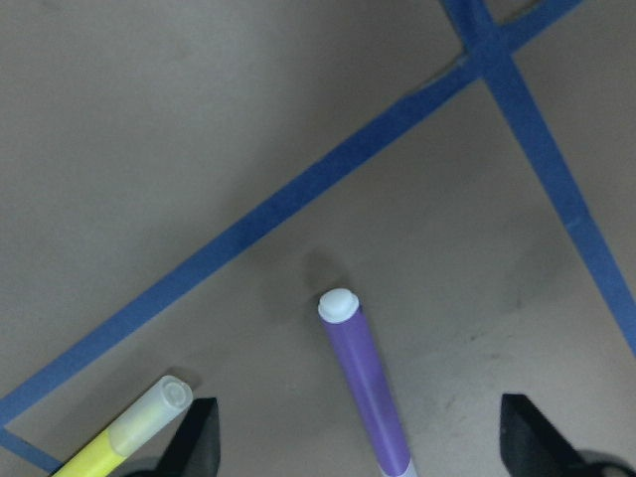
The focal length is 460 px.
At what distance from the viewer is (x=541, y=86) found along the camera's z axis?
0.473 feet

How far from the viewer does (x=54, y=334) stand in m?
0.172

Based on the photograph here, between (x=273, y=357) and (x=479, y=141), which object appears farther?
(x=273, y=357)

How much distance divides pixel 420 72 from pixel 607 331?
0.454 feet

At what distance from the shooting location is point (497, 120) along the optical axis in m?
0.148

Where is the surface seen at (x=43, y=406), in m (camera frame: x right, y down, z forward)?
(-0.114, 0.068, 0.188)

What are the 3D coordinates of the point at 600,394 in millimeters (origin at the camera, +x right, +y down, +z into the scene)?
(129, 71, 211)

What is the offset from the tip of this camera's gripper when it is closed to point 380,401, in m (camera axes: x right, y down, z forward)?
(0.012, 0.008, 0.028)

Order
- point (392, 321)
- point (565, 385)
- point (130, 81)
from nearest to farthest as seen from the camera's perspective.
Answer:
point (130, 81)
point (392, 321)
point (565, 385)

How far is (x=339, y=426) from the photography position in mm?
208

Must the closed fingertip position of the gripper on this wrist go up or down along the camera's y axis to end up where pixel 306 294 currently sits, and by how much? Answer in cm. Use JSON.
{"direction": "up", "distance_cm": 3.7}

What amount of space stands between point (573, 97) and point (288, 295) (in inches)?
4.60

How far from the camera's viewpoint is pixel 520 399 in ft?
0.451

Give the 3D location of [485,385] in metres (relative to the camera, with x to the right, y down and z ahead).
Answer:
(0.072, 0.064, 0.203)

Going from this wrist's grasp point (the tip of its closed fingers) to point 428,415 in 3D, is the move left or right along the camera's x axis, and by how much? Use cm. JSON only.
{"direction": "right", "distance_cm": 3.7}

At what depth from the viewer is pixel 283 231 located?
16.0 cm

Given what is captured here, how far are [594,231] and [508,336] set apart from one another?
0.175ft

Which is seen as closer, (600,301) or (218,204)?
(218,204)

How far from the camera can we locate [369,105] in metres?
0.143

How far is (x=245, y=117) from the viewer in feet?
0.463

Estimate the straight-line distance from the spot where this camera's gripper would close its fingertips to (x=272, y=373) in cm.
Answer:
4.4

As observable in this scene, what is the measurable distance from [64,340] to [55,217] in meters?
0.052

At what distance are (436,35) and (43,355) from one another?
0.179 meters

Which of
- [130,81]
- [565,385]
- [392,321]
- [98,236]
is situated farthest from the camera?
[565,385]

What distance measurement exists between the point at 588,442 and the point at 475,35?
205 millimetres

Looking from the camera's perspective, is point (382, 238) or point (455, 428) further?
point (455, 428)

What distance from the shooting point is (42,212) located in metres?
0.150
